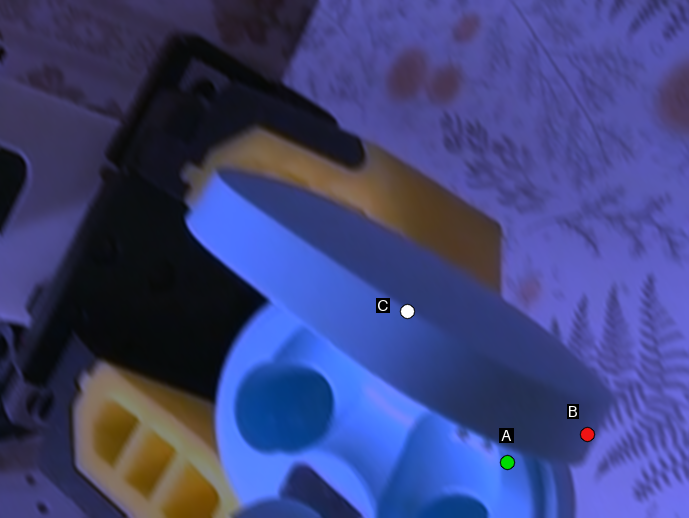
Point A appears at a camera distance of 118 mm.
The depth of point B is 97 mm.
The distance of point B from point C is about 24 mm.
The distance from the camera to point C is 91 mm.
